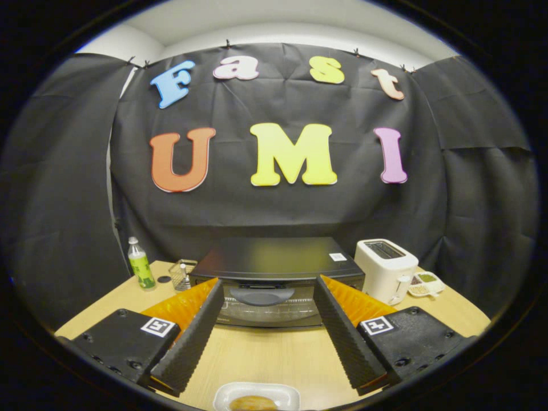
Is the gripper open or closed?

It is open.

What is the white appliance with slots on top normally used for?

It is normally used for toasting slices of bread.

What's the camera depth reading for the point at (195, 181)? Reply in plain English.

It's 699 mm away.

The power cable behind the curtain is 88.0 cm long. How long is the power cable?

88.0 cm

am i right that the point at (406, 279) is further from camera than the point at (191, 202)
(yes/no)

No

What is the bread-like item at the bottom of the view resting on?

It is on a white plate or tray.

